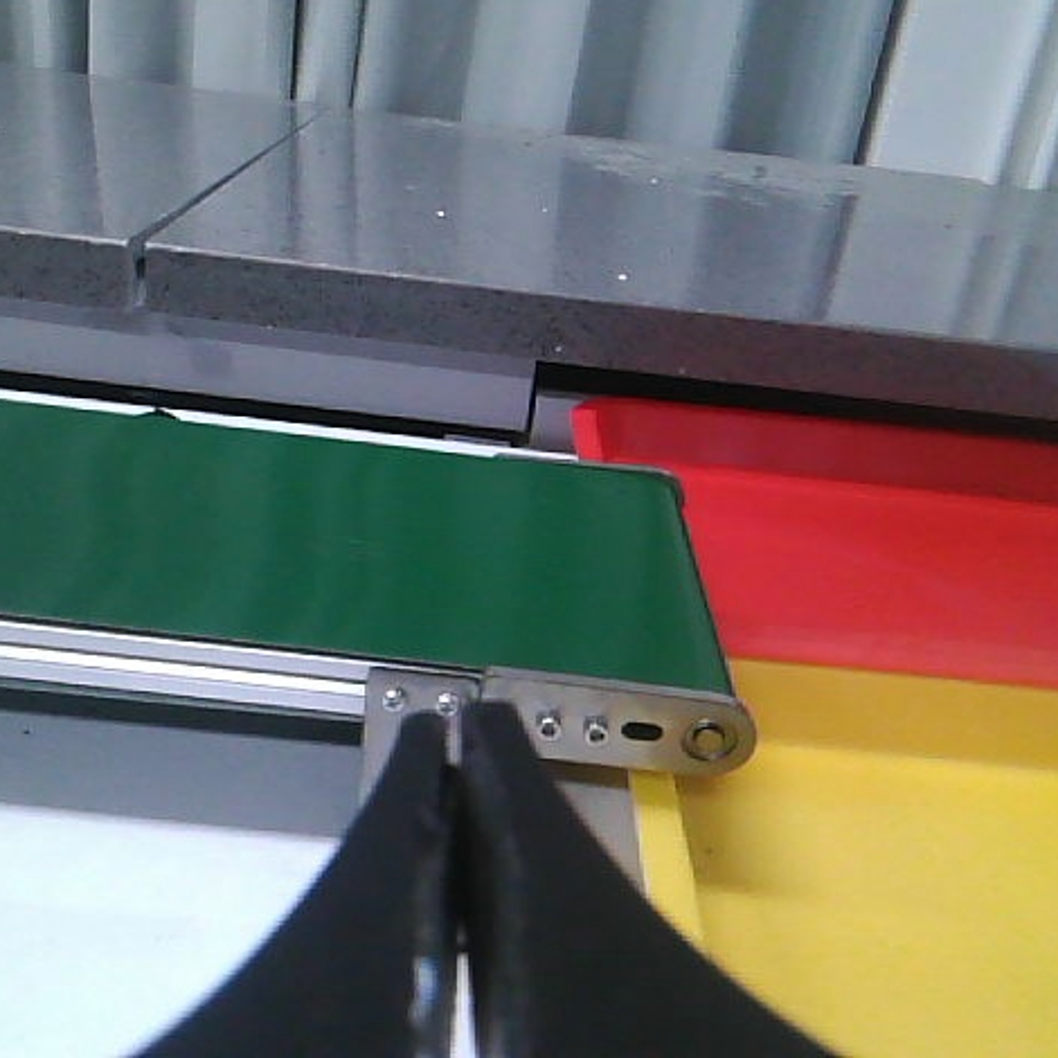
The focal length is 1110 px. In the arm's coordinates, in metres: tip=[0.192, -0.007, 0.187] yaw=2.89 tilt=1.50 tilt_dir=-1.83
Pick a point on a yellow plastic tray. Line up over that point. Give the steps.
Yellow plastic tray: at (935, 865)
Where the gripper would land: below the image
Offset right in the image ≈ 0.166 m
Offset up in the image ≈ 0.188 m
Image right, in the arm's axes = (cos(yaw), sin(yaw)) = (cos(2.89), sin(2.89)) = (-0.969, 0.249)
Image up, in the arm's axes = (-sin(yaw), cos(yaw)) = (-0.249, -0.969)
Move = offset right × image right + offset up × image up = 0.166 × (-0.969, 0.249) + 0.188 × (-0.249, -0.969) = (-0.208, -0.141) m
Goal = tip + move = (0.192, -0.007) + (-0.208, -0.141) = (-0.016, -0.148) m
Length of the move = √((-0.208)² + (-0.141)²) = 0.251 m
Lined up to begin with (within 0.02 m)? 0.251 ≥ 0.02, so no
